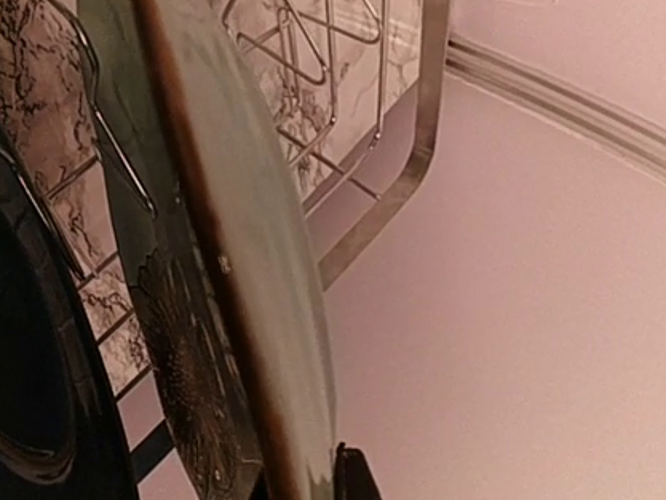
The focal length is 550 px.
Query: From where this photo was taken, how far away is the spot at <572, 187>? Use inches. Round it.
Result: roughly 19 in
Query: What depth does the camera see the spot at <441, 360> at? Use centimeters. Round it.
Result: roughly 42 cm
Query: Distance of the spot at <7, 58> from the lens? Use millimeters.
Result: roughly 185 mm
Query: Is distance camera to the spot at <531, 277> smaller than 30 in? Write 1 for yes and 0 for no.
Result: 1
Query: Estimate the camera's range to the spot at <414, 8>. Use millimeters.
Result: roughly 438 mm
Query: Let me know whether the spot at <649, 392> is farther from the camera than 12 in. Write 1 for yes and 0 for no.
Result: 1
